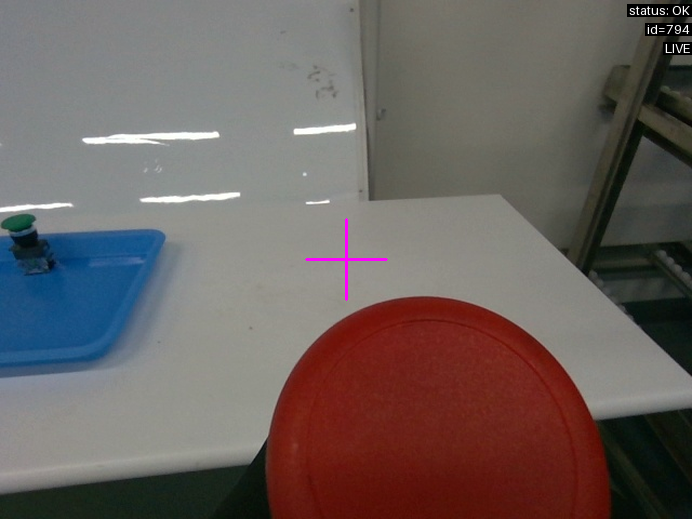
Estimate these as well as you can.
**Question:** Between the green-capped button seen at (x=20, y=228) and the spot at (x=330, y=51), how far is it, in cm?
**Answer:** Around 54.9 cm.

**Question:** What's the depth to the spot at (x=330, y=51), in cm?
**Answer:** Around 76.2 cm.

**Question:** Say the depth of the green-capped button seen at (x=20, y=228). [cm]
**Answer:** Around 54.0 cm.

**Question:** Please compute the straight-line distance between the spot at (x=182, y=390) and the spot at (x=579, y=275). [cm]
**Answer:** Around 53.6 cm.

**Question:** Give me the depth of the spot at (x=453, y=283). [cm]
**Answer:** Around 59.5 cm.

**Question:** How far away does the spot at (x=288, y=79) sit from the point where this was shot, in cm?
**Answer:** Around 75.6 cm.

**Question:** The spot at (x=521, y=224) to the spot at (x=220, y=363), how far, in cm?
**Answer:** Around 53.6 cm.

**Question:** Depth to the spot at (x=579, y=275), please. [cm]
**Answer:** Around 61.8 cm.

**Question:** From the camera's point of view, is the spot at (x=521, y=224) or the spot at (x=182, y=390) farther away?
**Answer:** The spot at (x=521, y=224).

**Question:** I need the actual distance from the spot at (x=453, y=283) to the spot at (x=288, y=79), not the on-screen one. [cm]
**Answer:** Around 46.1 cm.

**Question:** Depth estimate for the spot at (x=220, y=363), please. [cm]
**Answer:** Around 45.8 cm.

